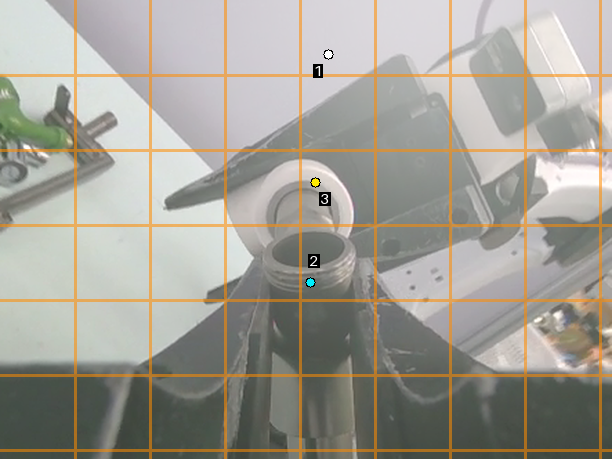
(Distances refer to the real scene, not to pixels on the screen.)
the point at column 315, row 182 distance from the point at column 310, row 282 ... 5.3 cm
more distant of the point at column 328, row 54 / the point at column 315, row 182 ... the point at column 328, row 54
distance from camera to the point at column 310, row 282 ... 12.0 cm
